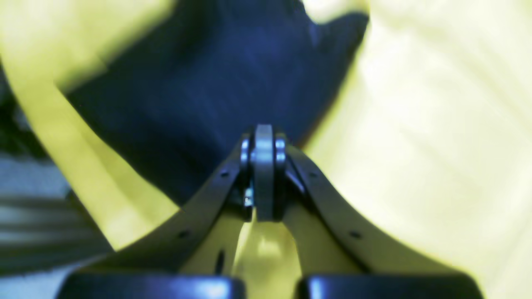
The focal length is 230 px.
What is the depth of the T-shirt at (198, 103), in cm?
26.6
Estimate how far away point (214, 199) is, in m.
0.071
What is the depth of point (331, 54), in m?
0.270
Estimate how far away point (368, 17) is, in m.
0.285
